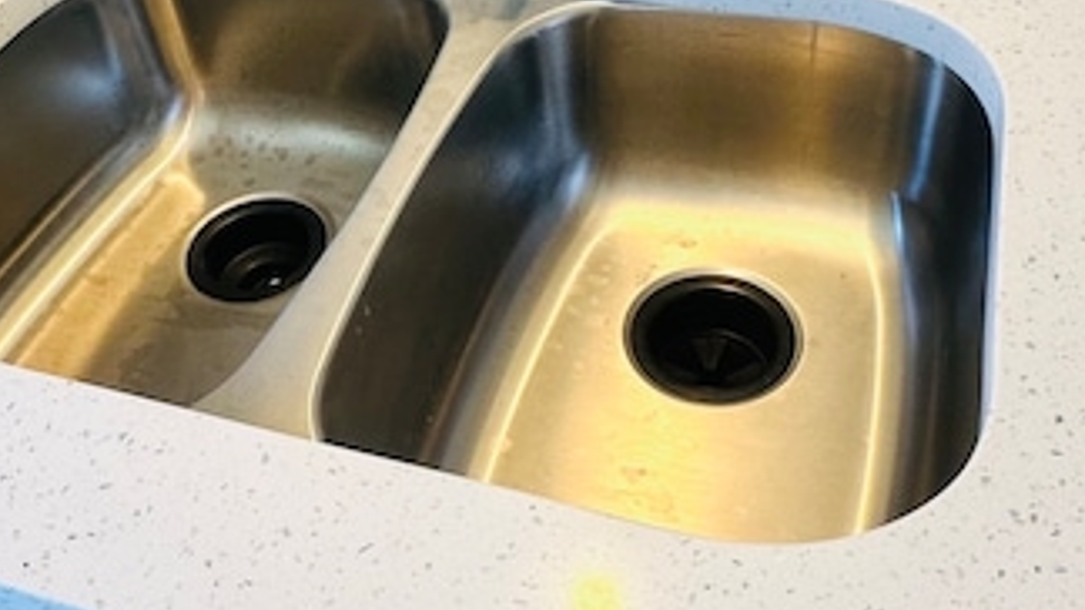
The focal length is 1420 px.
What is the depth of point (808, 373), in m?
0.81
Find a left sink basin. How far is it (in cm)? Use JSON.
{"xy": [135, 175], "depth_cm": 99.4}
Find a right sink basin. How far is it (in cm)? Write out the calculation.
Location: (684, 276)
Edges: (343, 323), (986, 236)
Size in the image = sqrt((986 - 343)^2 + (323 - 236)^2) = 649 px
Physical size: about 38.6 cm
Depth = focal length * physical size / size in the image = 1420 * 38.6 / 649 = 84.5 cm
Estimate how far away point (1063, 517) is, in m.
0.56
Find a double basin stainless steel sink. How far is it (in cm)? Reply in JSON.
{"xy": [463, 239], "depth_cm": 83.1}
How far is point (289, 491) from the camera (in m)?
0.60
